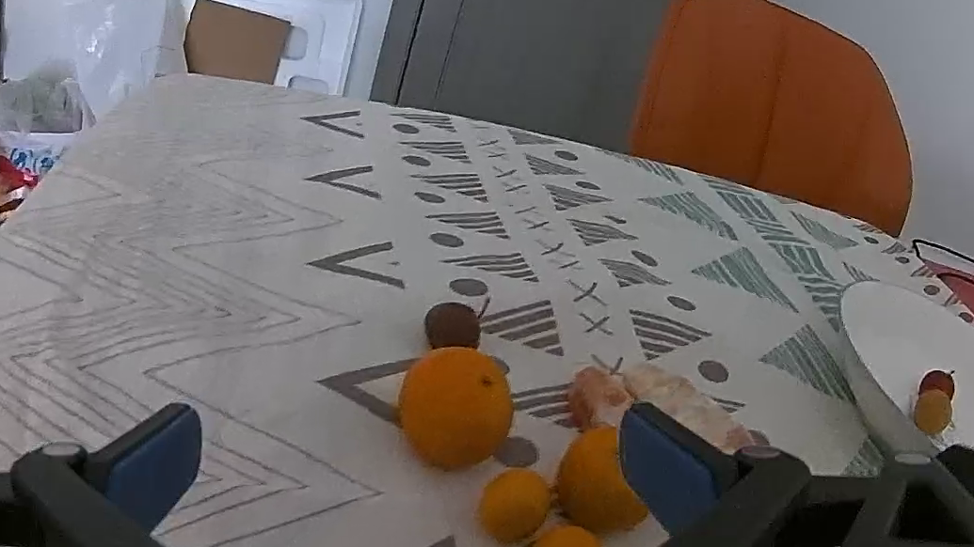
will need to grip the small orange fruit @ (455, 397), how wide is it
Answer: 3.9 centimeters
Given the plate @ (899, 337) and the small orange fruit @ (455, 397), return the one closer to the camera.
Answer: the small orange fruit
